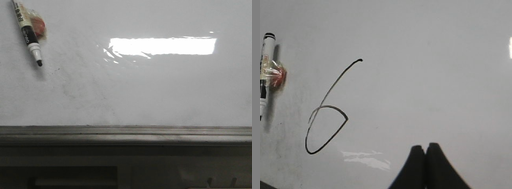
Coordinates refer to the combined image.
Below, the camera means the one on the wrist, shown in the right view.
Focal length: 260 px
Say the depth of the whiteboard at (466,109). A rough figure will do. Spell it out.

Twenty-five centimetres.

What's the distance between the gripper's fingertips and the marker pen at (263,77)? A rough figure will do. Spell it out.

Thirty-five centimetres.

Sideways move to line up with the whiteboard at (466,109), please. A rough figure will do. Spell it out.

Right by four centimetres.

